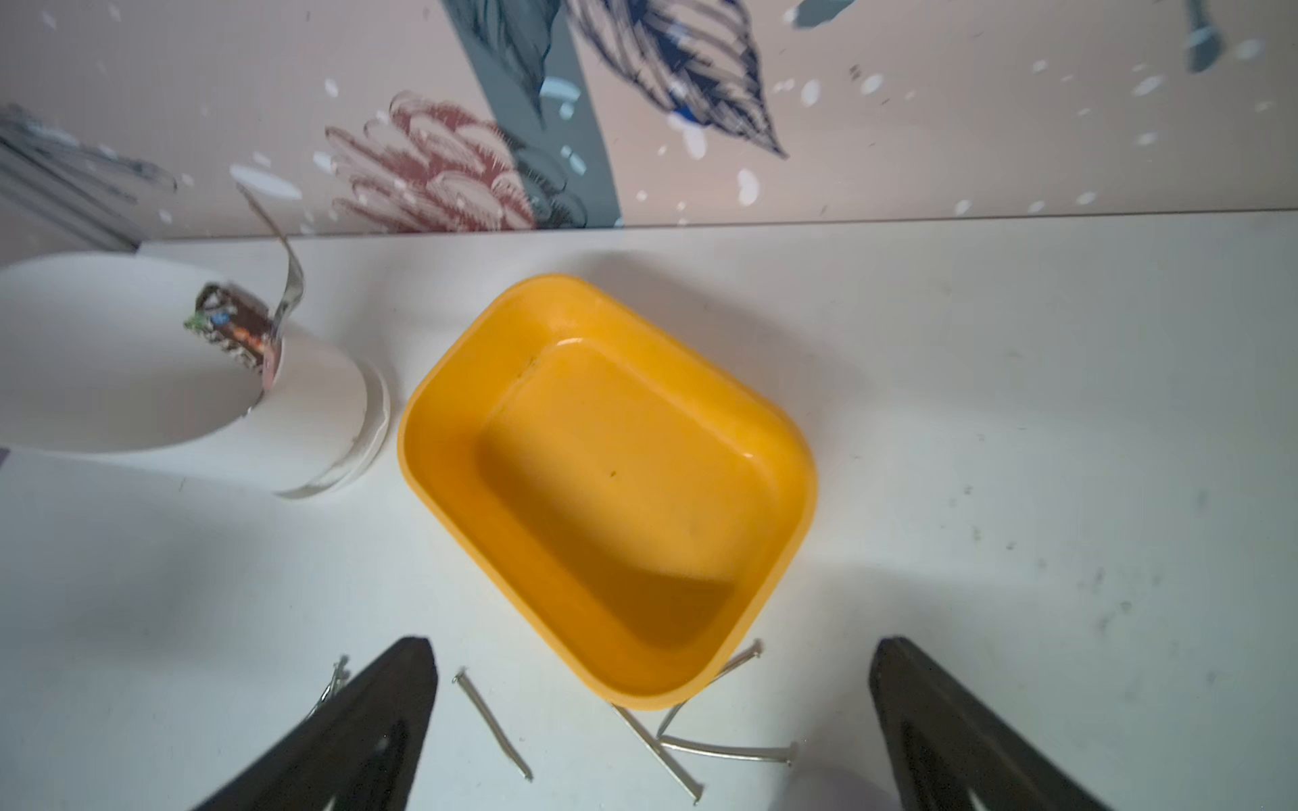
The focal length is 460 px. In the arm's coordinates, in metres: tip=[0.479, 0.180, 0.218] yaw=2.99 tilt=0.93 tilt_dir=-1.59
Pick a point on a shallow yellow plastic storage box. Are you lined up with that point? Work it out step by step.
Shallow yellow plastic storage box: pixel (615, 477)
Spot straight below the gripper: (703, 649)
Error right in the picture ~ -0.061 m
Error up in the picture ~ 0.099 m
Picture right, in the arm's axes = (cos(yaw), sin(yaw)) = (cos(2.99), sin(2.99)) = (-0.989, 0.151)
Picture up, in the arm's axes = (-sin(yaw), cos(yaw)) = (-0.151, -0.989)
Move = error right * picture right + error up * picture up = -0.061 * (-0.989, 0.151) + 0.099 * (-0.151, -0.989) = (0.045, -0.107) m
Target = tip + move = (0.479, 0.180) + (0.045, -0.107) = (0.524, 0.073) m
Distance to move = sqrt(0.045**2 + (-0.107)**2) = 0.116 m
Lined up (within 0.02 m)? 0.116 >= 0.02, so no
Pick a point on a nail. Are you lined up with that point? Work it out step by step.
Nail: pixel (462, 677)
Spot straight below the gripper: (703, 649)
Error right in the picture ~ -0.160 m
Error up in the picture ~ -0.018 m
Picture right, in the arm's axes = (cos(yaw), sin(yaw)) = (cos(2.99), sin(2.99)) = (-0.989, 0.151)
Picture up, in the arm's axes = (-sin(yaw), cos(yaw)) = (-0.151, -0.989)
Move = error right * picture right + error up * picture up = -0.160 * (-0.989, 0.151) + (-0.018) * (-0.151, -0.989) = (0.161, -0.006) m
Target = tip + move = (0.479, 0.180) + (0.161, -0.006) = (0.640, 0.174) m
Distance to move = sqrt(0.161**2 + (-0.006)**2) = 0.161 m
Lined up (within 0.02 m)? 0.161 >= 0.02, so no
